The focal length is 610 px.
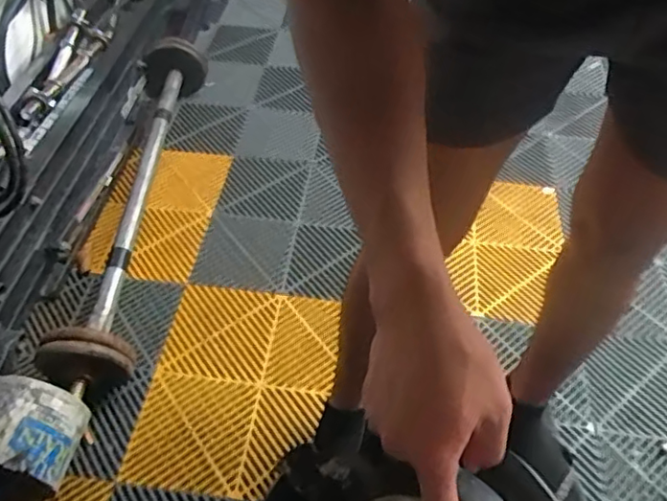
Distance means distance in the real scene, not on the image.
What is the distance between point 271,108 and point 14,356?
88.4 cm

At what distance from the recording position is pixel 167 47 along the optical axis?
5.330ft

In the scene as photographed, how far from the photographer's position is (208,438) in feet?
3.573

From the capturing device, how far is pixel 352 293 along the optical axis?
0.848 metres

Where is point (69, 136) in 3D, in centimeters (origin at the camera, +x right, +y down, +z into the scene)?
(-56.4, -24.8, 128.6)

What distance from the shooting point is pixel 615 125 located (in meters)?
0.651

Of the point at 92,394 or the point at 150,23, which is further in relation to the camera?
the point at 150,23

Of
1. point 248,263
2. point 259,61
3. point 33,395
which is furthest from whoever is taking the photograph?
point 259,61

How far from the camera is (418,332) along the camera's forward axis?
1.210 feet

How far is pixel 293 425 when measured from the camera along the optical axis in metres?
1.091

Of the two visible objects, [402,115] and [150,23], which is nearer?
[402,115]

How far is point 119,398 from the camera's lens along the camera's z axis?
113.0 centimetres

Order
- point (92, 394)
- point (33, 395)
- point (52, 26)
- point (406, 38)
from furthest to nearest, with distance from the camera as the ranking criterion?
point (52, 26) → point (92, 394) → point (33, 395) → point (406, 38)

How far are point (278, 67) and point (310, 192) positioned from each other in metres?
0.545

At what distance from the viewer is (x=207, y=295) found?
1.259m

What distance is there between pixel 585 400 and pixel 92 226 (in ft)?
3.519

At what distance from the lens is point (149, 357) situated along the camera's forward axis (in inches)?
46.08

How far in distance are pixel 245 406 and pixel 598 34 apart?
0.872 metres

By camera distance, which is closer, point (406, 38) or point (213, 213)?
point (406, 38)

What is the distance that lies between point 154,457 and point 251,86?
105.6 centimetres

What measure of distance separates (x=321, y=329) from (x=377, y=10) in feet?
2.954

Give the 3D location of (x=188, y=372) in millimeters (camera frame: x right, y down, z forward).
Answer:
(-270, 222, 1158)

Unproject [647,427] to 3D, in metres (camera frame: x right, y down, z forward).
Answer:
(0.561, 0.312, 1.109)
